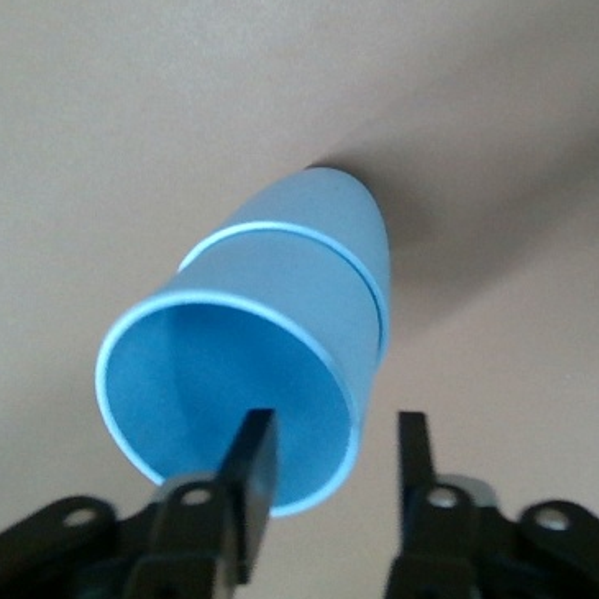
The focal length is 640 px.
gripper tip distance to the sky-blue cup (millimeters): 99
